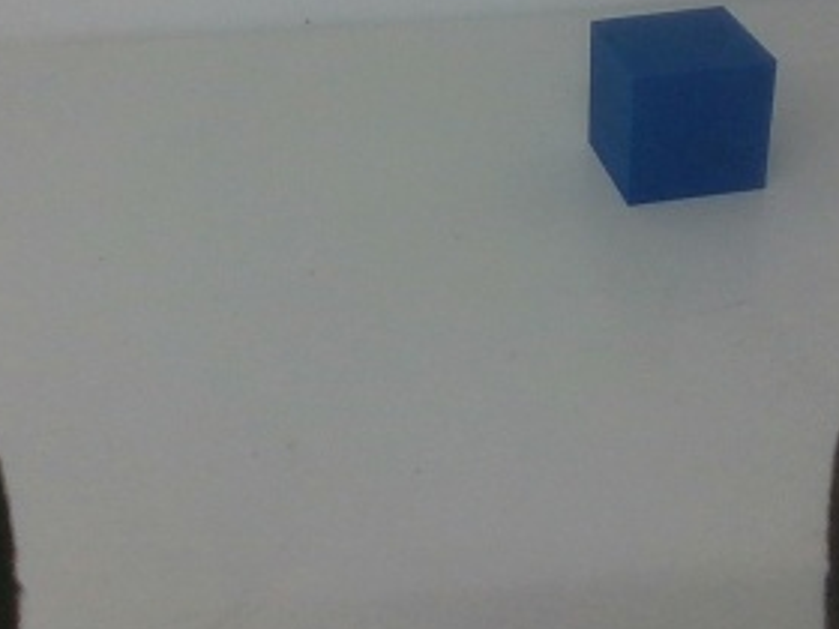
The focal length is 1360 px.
Input: gripper aperture needed for the blue cube at (681, 70) in m? Roughly is fine. Return JSON.
Output: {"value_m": 0.06}
Input: Give the depth of the blue cube at (681, 70) relative to the camera. [m] Roughly is fine. Return JSON.
Output: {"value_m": 0.46}
